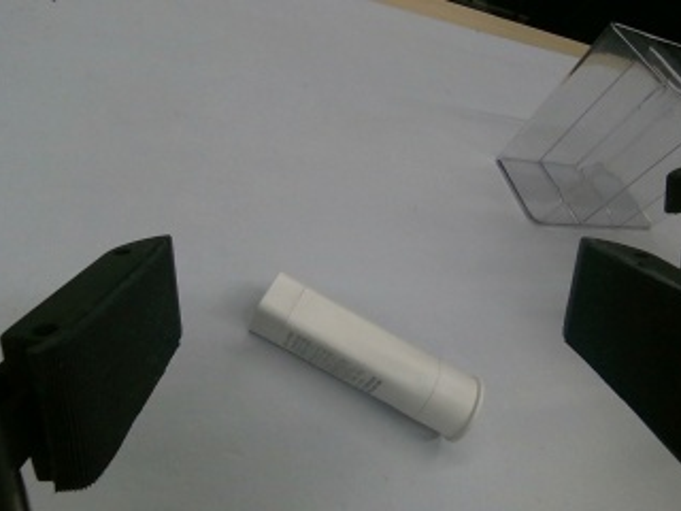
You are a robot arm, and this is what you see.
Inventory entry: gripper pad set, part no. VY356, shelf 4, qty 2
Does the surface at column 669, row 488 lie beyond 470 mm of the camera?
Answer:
No.
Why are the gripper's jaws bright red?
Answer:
They aren't red; they're black.
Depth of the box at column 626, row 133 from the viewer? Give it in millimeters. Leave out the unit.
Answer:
244
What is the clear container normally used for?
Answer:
It is normally used for holding or storing small items.
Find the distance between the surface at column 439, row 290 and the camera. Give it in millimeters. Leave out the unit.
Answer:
228
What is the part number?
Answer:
VY356
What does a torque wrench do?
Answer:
It tightens a fastener to a chosen torque.
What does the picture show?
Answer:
A white stick-shaped object with small print lies on a pale surface between two black gripper jaws, with a clear plastic container at the upper right.
